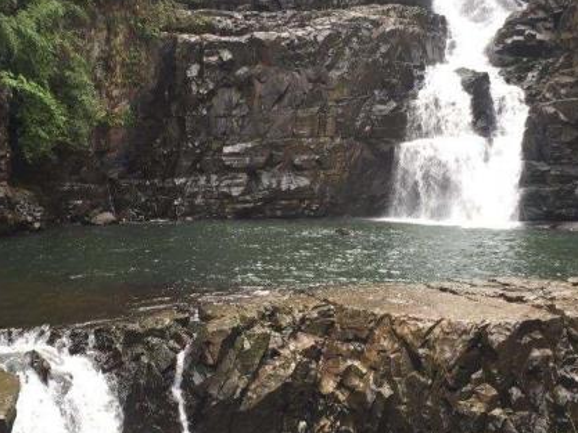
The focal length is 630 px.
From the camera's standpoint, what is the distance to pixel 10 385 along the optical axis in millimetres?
7765

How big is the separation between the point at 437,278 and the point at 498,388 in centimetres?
395

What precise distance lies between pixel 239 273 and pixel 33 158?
1137cm

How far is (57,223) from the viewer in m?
21.8

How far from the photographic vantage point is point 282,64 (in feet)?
82.8

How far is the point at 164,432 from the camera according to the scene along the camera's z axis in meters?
8.61

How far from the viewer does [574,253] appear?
16696 mm

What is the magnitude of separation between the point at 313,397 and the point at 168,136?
1808 centimetres

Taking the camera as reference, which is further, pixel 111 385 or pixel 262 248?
pixel 262 248

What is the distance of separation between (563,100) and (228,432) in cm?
2047

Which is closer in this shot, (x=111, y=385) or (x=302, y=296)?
(x=111, y=385)

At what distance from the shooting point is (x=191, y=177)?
24.9 meters

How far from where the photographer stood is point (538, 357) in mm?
9170

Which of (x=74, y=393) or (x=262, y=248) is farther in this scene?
(x=262, y=248)

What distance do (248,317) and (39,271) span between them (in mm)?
6627

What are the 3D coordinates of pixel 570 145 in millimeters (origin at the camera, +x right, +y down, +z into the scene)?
(10626, -2706, 23816)

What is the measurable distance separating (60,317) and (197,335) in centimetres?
259

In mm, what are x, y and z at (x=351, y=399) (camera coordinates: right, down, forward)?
(844, 2475, 8819)

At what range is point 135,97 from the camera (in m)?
24.5

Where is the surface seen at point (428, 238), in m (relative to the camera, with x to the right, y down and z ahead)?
(4.19, 0.63, 19.04)

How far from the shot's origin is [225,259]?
1519cm

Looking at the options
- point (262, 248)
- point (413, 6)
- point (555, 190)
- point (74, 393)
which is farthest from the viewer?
point (413, 6)

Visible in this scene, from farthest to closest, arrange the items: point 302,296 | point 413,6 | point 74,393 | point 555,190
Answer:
point 413,6 > point 555,190 > point 302,296 > point 74,393
